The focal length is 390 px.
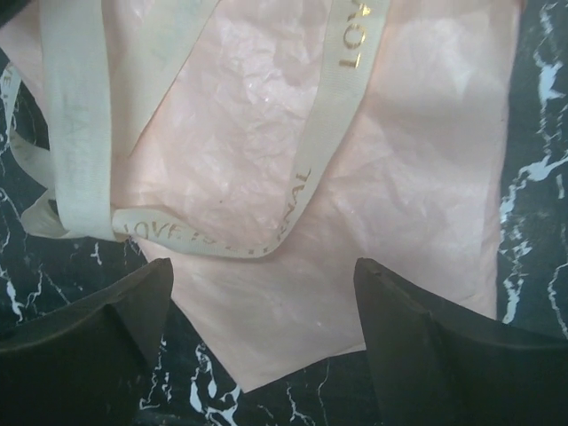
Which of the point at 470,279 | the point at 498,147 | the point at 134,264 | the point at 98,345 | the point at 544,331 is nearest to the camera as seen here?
the point at 98,345

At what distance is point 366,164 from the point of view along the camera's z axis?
6.83 inches

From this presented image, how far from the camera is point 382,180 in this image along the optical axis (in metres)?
0.174

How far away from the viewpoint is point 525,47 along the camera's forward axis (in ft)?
0.570

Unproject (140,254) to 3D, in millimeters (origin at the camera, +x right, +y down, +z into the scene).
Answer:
(-97, 28, 256)

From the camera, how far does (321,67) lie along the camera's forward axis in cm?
16.9

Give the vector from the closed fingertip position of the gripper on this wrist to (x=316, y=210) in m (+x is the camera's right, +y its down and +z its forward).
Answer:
(0.024, -0.022, 0.039)

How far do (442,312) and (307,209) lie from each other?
10.6cm

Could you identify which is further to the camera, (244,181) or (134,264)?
(134,264)

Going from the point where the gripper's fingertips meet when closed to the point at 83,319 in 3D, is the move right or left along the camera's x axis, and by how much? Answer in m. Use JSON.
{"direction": "left", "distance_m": 0.037}

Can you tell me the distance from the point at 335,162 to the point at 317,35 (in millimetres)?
55

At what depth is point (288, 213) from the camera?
0.186 metres

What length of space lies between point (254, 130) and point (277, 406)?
0.629 feet

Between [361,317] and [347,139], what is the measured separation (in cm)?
7.8

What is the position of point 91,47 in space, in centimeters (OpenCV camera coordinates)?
(-8.4, -7.2, 16.4)

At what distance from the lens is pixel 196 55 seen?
0.175 m

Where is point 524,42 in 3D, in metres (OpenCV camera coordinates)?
(0.106, -0.075, 0.173)

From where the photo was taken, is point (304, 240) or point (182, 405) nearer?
point (304, 240)

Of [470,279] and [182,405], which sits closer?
[470,279]

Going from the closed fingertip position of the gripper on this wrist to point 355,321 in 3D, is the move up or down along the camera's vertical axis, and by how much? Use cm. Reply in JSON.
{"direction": "down", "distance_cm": 3.4}

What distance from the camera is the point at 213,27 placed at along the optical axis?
170mm

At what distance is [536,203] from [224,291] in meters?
0.162

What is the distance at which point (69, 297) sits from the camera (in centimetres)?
28.6

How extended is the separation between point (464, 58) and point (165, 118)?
131mm

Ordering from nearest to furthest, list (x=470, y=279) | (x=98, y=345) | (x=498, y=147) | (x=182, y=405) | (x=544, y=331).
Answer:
(x=98, y=345) < (x=498, y=147) < (x=470, y=279) < (x=544, y=331) < (x=182, y=405)

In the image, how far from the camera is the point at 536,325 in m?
0.205

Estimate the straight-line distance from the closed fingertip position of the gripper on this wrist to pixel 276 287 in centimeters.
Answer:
5.5
